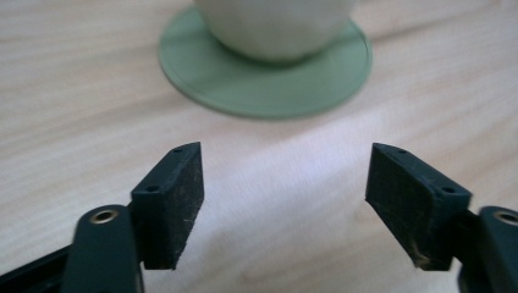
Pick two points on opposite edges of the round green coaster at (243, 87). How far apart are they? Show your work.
Real size ≈ 14.7 cm
Edges: (159, 57), (368, 74)
Apparent size = √((368 − 159)² + (74 − 57)²) = 210 px
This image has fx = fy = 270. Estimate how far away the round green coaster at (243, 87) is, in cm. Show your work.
Distance from the camera = focal length × real size / apparent size = 270 × 14.7 / 210 = 18.9 cm
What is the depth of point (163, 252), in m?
0.068
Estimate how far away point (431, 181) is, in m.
0.070
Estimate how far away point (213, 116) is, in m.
0.161
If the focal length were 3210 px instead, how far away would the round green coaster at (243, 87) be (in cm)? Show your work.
Distance from the camera = focal length × real size / apparent size = 3210 × 14.7 / 210 = 224.7 cm
